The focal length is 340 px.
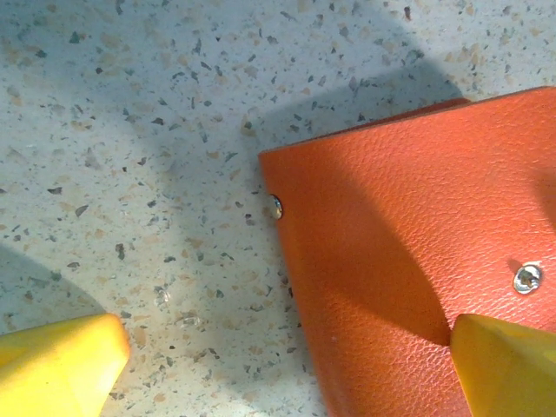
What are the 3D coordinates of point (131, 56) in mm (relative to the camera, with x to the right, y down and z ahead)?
(-37, -38, 84)

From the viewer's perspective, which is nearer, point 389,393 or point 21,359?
point 21,359

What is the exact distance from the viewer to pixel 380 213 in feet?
0.273

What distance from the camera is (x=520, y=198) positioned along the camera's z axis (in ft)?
0.280

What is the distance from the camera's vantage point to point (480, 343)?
0.082 meters

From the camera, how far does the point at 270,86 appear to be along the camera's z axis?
0.300ft

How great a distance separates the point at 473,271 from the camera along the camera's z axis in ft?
0.288

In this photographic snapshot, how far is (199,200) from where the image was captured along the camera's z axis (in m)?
0.092

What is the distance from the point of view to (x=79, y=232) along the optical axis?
0.285 feet

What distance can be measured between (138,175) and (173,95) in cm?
2.2

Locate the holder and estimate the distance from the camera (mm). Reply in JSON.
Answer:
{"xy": [408, 261], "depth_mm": 86}

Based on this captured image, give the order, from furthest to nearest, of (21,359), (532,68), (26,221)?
1. (532,68)
2. (26,221)
3. (21,359)

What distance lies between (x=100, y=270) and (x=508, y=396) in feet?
0.333

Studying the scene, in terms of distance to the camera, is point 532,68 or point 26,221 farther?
point 532,68

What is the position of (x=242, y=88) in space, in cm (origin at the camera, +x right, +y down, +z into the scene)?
(-0.9, -3.2, 9.0)

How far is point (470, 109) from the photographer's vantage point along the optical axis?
81mm

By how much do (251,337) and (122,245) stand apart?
1.78 inches

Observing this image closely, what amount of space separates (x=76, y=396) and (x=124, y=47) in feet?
0.273
